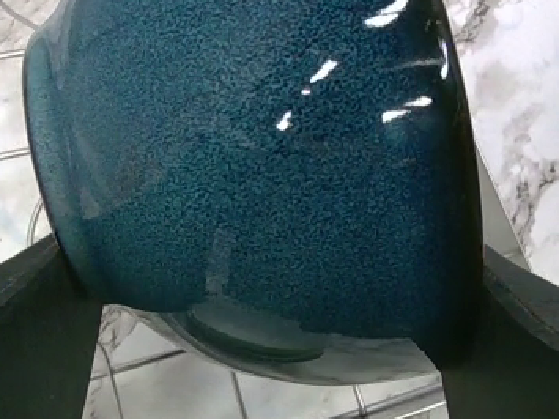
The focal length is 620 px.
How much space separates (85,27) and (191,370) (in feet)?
0.610

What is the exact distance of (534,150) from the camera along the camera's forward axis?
1.006 ft

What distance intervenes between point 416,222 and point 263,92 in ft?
0.092

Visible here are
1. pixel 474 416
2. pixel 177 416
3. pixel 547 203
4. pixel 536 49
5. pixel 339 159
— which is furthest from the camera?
pixel 536 49

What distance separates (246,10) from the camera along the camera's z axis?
0.085 meters

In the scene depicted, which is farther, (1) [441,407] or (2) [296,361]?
(1) [441,407]

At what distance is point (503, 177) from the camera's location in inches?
11.82

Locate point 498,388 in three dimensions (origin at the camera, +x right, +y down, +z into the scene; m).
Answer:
(0.034, 0.027, 0.096)

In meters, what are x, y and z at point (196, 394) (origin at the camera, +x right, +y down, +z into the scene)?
(-0.033, 0.074, 0.256)

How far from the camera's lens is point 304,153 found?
8.5 cm

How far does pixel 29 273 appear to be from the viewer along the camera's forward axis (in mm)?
107

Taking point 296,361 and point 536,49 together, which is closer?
point 296,361

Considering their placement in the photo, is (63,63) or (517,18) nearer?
(63,63)

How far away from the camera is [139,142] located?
9.3cm

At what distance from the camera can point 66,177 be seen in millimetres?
104

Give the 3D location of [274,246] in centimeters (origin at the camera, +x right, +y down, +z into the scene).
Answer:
(-0.1, 0.5, 9.1)

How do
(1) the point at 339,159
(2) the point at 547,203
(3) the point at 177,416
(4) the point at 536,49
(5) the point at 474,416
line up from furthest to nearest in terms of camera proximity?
(4) the point at 536,49 → (2) the point at 547,203 → (3) the point at 177,416 → (5) the point at 474,416 → (1) the point at 339,159

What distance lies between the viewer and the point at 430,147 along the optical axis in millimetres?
83

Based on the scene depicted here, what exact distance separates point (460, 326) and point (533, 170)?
226 mm

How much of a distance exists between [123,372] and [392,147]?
7.95 inches

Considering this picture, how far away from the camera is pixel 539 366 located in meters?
0.080

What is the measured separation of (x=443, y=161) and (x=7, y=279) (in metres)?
0.072
